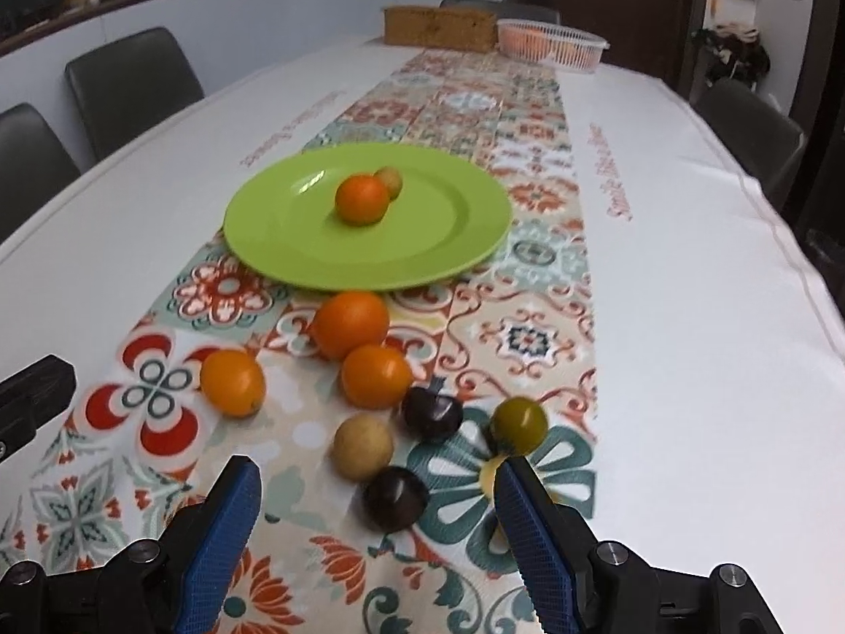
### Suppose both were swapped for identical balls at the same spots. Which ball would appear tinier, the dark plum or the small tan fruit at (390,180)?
the small tan fruit

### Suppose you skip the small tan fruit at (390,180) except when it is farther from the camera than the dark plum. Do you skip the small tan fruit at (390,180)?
no

